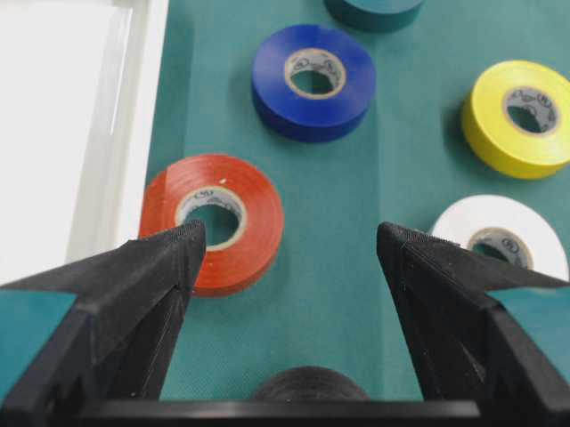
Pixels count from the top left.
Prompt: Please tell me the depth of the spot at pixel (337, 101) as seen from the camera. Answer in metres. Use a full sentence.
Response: The distance between the lens and the spot at pixel (337, 101) is 0.329 metres.

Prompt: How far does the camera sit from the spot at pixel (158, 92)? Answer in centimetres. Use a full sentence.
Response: The range from the camera to the spot at pixel (158, 92) is 34.0 centimetres.

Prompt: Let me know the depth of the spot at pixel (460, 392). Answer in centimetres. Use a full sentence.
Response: The estimated depth of the spot at pixel (460, 392) from the camera is 12.1 centimetres.

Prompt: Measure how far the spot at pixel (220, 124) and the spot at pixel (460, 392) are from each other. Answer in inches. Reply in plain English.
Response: Straight-line distance, the spot at pixel (220, 124) to the spot at pixel (460, 392): 9.6 inches.

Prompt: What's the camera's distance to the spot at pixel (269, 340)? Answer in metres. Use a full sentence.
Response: The spot at pixel (269, 340) is at a depth of 0.288 metres.

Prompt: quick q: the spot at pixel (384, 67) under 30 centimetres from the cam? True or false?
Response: false

